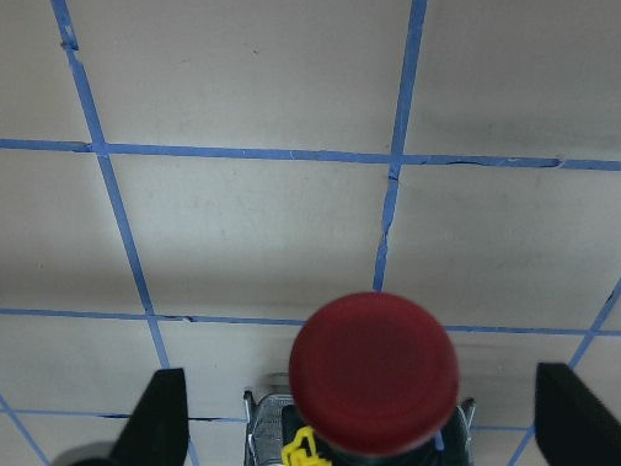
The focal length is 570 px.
### fingers -> the red cap @ (373,362): lateral, vertical, depth (centimetres)?
The fingertips need to go 0.2 cm right, 1.8 cm up and 2.9 cm back.

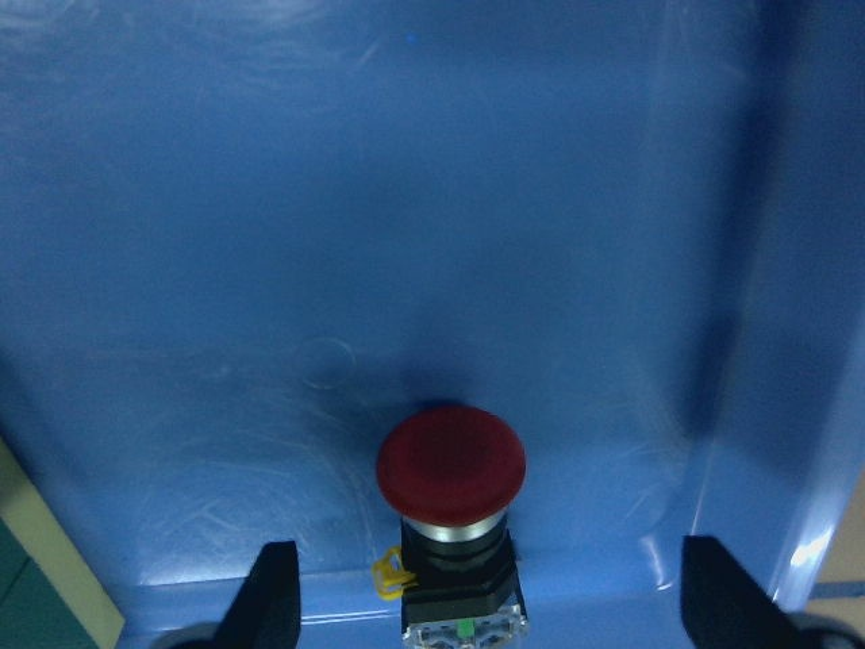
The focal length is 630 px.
### fingers -> the red cap @ (452,463): lateral, vertical, depth (centimetres)?
The fingertips need to go 0.8 cm left, 2.3 cm up and 0.2 cm forward.

